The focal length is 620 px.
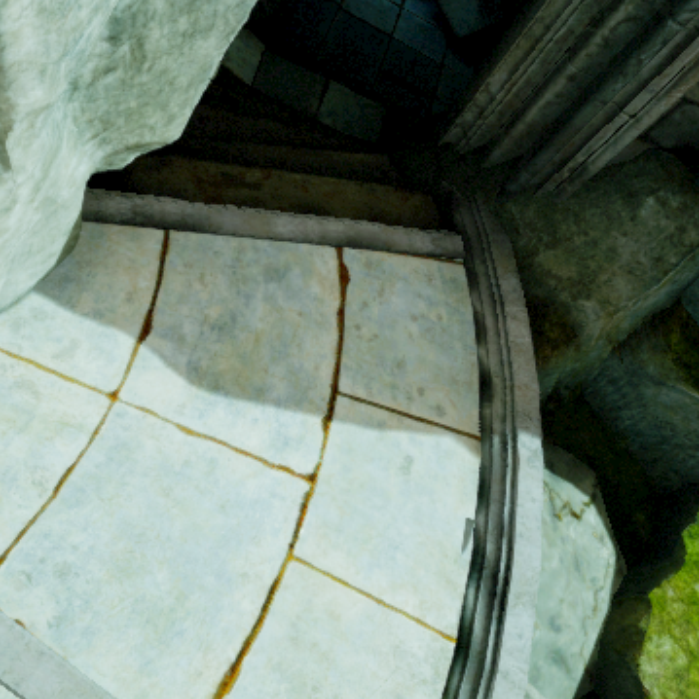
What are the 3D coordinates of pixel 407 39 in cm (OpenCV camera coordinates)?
(78, -431, 867)

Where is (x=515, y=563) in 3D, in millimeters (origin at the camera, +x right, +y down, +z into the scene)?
(1122, 1473, 4419)

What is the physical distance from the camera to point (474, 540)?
4555 mm

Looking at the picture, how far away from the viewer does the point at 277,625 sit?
376cm

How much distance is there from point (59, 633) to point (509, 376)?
3.69 metres

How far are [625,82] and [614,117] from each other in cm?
29

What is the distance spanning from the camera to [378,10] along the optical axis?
869 cm

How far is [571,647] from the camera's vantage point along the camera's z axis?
17.5 ft

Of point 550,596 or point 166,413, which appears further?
point 550,596

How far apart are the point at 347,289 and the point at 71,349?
2187 mm

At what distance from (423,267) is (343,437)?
6.07 ft

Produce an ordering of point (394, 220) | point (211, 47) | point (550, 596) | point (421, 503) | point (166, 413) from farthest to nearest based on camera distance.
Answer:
point (394, 220)
point (550, 596)
point (421, 503)
point (166, 413)
point (211, 47)

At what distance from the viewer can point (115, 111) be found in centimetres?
303

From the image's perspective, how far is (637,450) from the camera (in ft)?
21.3

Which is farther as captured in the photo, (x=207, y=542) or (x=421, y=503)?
(x=421, y=503)

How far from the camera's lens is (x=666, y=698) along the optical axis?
537cm

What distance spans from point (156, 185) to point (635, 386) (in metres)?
4.76

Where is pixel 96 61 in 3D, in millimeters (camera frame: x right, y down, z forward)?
(-1160, -1315, 2739)

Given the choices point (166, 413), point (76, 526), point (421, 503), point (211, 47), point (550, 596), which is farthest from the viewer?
point (550, 596)

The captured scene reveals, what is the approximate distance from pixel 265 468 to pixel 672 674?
156 inches

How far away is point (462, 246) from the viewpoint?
5817 mm

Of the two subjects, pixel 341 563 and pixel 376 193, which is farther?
pixel 376 193

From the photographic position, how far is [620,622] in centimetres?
564
